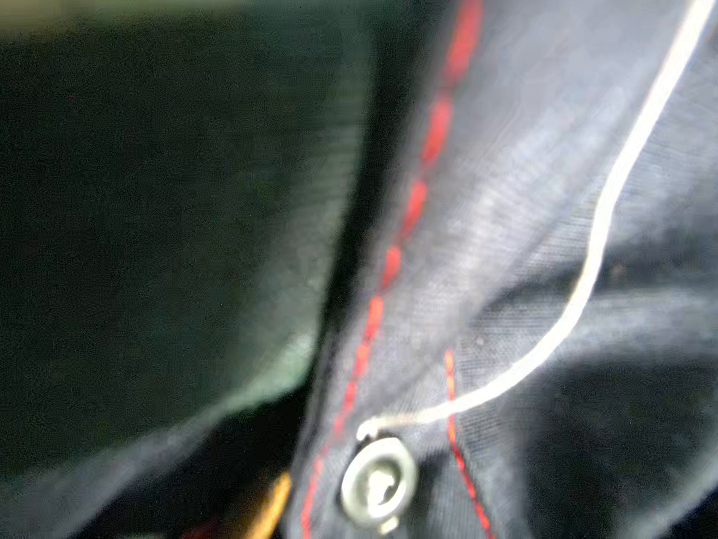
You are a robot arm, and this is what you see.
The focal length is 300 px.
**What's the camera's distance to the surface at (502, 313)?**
8 centimeters

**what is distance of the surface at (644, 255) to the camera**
8 centimeters

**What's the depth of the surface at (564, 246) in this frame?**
7 centimeters

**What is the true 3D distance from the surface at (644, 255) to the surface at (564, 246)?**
2 centimeters

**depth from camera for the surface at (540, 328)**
7 centimeters

